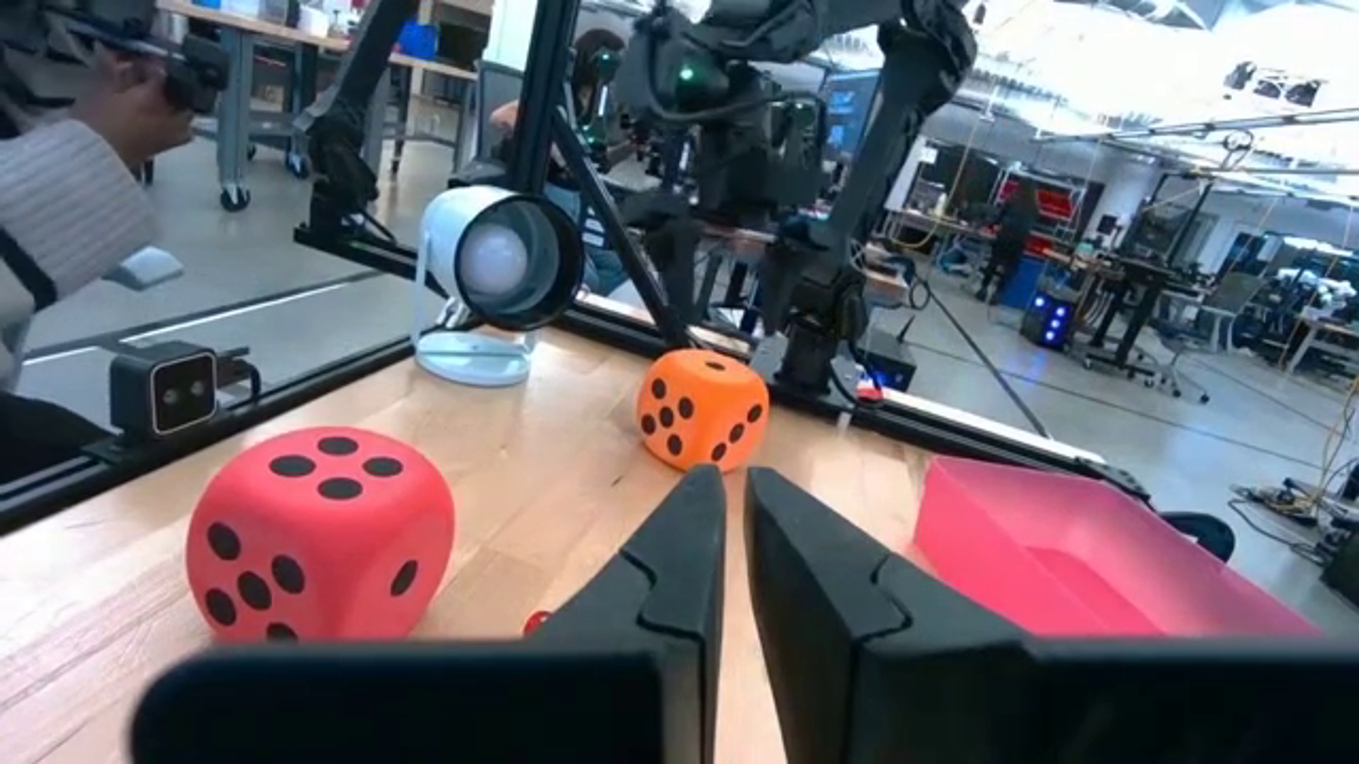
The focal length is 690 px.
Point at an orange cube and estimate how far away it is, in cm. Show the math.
Location: (701, 395)
Opposite edges: (638, 410), (767, 410)
Size in the image = 767 - 638 = 129 px
True size: about 10.4 cm
Depth = focal length * true size / size in the image = 690 * 10.4 / 129 = 55.6 cm
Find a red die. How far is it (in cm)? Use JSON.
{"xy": [323, 516], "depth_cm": 26.9}
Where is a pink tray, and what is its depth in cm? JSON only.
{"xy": [1143, 576], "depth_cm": 53.9}
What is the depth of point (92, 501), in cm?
35.3
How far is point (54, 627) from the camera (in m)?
0.281
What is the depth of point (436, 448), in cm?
49.0
